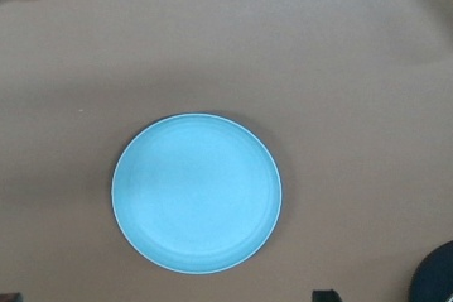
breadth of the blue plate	7.9 inches.
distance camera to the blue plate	23.4 inches.
